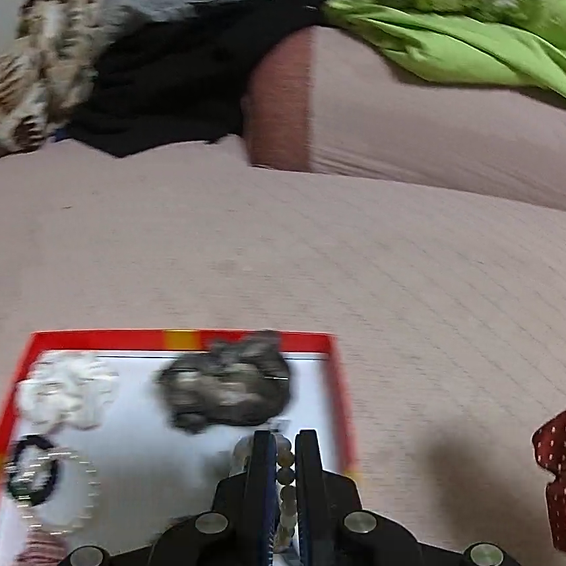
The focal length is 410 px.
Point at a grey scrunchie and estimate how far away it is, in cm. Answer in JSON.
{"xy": [227, 382], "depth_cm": 24.2}
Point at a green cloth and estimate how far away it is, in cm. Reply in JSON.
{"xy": [520, 42], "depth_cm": 42.6}
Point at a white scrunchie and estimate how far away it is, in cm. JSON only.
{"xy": [65, 395], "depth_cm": 25.1}
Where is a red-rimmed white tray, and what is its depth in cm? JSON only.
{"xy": [342, 398], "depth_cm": 29.3}
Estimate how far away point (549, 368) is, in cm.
34.7
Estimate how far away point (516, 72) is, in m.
0.45
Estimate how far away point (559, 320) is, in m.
0.39
